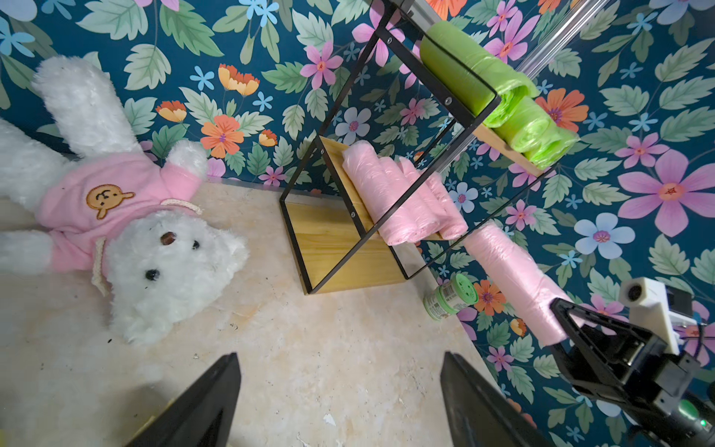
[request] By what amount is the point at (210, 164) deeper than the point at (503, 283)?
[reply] Approximately 7.5 inches
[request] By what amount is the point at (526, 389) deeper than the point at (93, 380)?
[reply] Approximately 14.8 inches
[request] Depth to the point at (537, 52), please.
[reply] Approximately 23.6 inches
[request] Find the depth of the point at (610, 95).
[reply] Approximately 20.9 inches
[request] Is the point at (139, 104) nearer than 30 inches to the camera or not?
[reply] Yes
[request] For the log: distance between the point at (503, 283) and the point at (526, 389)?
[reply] Approximately 20.5 inches
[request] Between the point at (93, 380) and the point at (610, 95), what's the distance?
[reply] Approximately 37.4 inches
